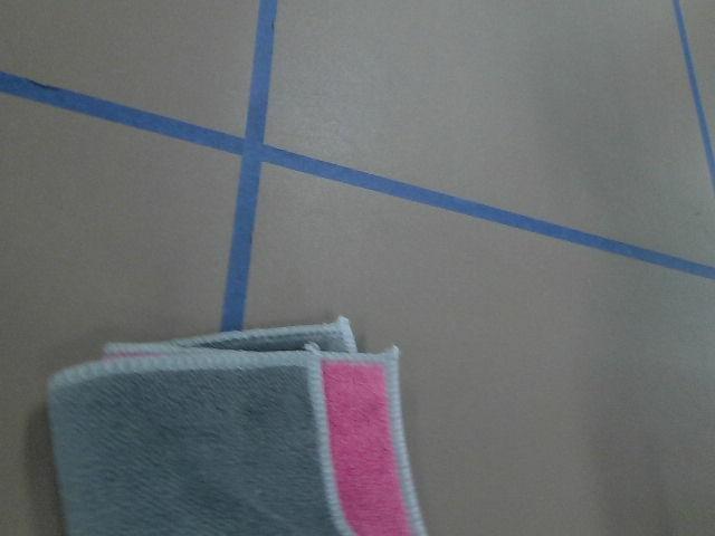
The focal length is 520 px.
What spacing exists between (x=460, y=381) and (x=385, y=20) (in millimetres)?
227

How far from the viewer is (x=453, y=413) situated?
0.26 m

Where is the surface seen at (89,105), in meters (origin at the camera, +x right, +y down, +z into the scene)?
(-0.129, -0.080, 0.250)

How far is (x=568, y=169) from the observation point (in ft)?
1.12

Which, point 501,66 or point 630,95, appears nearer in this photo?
point 501,66

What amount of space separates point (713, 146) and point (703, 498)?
26.0cm

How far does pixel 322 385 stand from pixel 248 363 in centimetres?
3.4

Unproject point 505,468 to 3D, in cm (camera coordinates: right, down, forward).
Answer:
(7.4, 9.9, 25.8)

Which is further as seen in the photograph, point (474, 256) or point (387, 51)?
point (387, 51)

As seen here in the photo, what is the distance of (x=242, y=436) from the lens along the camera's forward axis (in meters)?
0.22

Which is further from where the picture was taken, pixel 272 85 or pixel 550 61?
pixel 550 61

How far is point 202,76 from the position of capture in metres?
0.28

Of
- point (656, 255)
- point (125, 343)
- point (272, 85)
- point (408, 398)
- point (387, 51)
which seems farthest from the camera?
point (656, 255)

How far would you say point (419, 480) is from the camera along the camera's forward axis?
0.795 feet

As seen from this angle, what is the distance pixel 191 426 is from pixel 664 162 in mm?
361

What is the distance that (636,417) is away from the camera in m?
0.30

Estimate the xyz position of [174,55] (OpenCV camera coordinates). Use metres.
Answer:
(-0.096, -0.114, 0.273)

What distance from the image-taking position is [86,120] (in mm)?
248

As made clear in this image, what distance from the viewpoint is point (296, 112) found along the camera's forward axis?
28.7 cm

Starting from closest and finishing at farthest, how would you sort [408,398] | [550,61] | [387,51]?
[408,398]
[387,51]
[550,61]

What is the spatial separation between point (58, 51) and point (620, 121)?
356mm

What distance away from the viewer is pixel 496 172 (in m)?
0.32

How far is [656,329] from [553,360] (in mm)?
85
